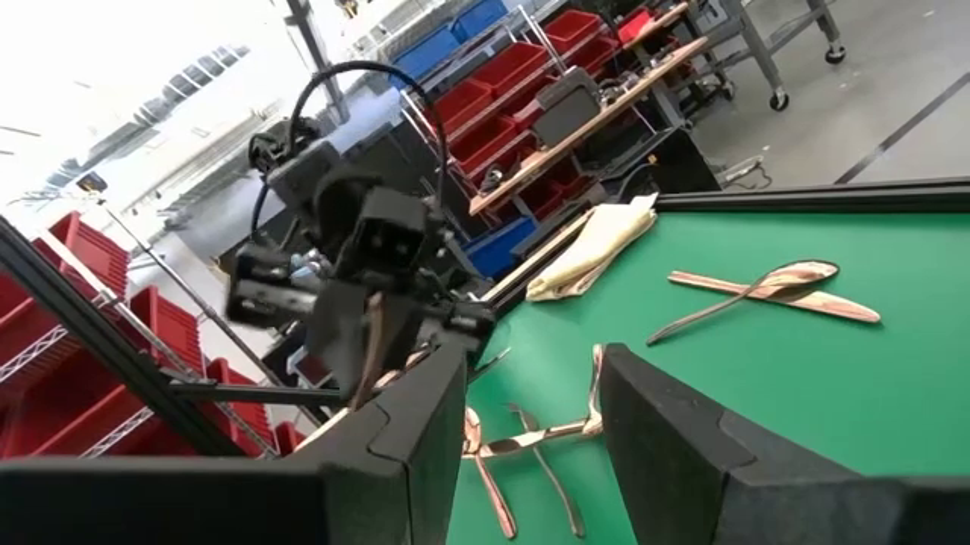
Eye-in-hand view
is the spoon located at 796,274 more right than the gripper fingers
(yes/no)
Yes
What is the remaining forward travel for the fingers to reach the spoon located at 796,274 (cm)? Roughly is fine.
The spoon located at 796,274 is 27 centimetres ahead.
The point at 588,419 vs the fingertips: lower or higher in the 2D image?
In the 2D image, the point at 588,419 appears lower than the fingertips.
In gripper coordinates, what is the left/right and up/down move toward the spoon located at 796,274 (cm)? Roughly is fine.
Go 23 centimetres to the right and 8 centimetres down.
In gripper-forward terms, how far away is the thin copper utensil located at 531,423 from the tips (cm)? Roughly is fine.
About 28 centimetres along the axis.
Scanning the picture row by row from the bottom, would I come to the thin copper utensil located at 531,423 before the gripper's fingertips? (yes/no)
Yes.
